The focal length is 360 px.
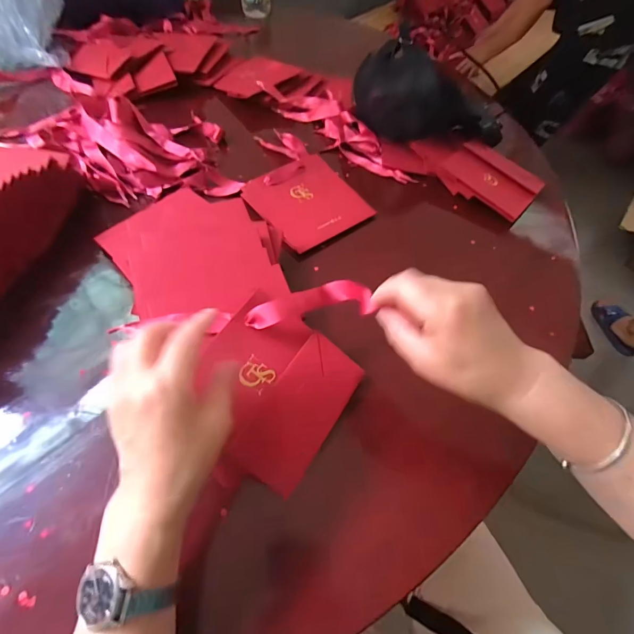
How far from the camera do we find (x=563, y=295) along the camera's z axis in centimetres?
45.3

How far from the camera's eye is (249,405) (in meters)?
0.31

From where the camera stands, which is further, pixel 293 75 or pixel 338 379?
pixel 293 75

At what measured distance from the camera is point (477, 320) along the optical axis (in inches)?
9.25

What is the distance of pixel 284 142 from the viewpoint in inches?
24.29

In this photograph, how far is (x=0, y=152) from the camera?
17.49 inches

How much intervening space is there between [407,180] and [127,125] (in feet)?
1.42

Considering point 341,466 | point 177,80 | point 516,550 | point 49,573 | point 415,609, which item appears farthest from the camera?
point 516,550

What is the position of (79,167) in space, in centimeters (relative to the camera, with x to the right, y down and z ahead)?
(-33.1, -20.9, 50.3)

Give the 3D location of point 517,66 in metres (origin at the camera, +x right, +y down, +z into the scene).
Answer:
(0.868, -1.082, 1.561)

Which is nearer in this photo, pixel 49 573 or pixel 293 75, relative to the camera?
pixel 49 573

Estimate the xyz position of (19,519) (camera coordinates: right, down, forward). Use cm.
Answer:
(-23.8, 16.2, 28.9)

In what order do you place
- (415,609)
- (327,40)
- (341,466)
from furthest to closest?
1. (327,40)
2. (415,609)
3. (341,466)

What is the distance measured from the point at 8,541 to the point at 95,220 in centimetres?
41.5

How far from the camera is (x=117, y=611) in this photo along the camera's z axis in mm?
198

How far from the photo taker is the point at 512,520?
1.01m

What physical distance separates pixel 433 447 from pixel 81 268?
1.780 feet

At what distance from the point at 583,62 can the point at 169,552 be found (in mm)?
1899

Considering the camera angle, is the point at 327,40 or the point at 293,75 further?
the point at 327,40

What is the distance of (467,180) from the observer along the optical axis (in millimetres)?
549

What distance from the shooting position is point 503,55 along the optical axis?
5.193 feet

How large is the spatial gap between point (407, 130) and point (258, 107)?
30.6 cm

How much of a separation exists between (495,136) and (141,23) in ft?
2.74
